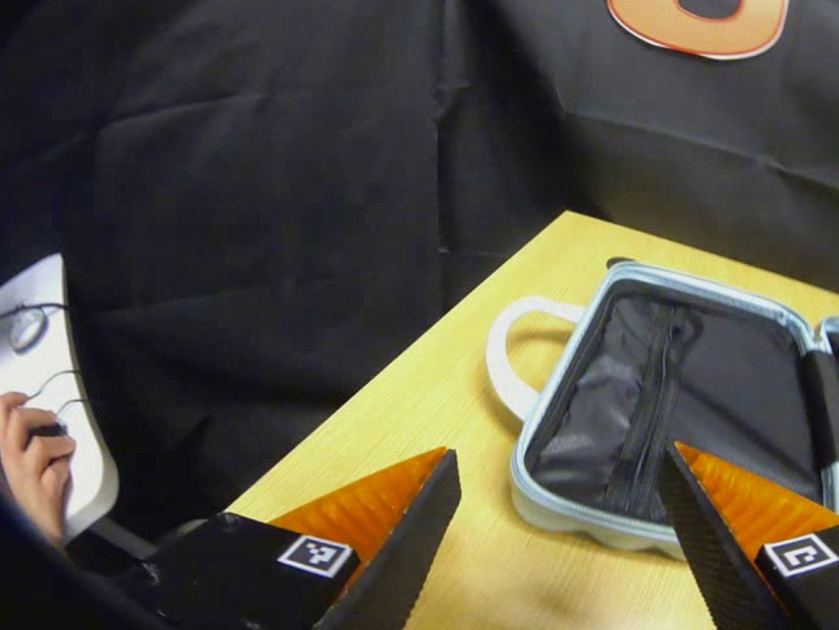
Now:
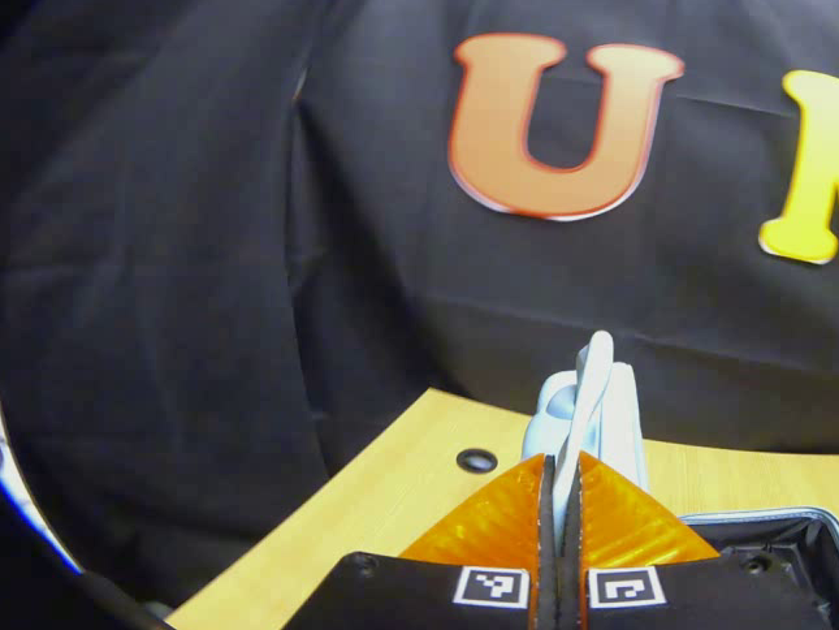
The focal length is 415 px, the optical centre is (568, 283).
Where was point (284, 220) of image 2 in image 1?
[432, 57]
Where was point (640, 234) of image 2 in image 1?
[780, 78]
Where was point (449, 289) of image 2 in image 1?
[605, 114]
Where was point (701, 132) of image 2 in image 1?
[829, 9]
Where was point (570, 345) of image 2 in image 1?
[711, 167]
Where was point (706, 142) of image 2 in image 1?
[833, 17]
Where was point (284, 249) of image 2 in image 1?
[430, 83]
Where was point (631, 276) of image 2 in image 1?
[773, 113]
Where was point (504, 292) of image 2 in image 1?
[658, 117]
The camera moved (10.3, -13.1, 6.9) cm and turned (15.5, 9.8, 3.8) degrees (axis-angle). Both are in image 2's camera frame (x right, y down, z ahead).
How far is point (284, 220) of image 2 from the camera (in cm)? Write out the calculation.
Match in image 1: (432, 57)
Lens distortion: too large to triangulate
Depth by eye ≈ 54.9 cm
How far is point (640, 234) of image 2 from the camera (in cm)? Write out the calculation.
Match in image 1: (780, 78)
Lens distortion: too large to triangulate
Depth by eye ≈ 51.0 cm
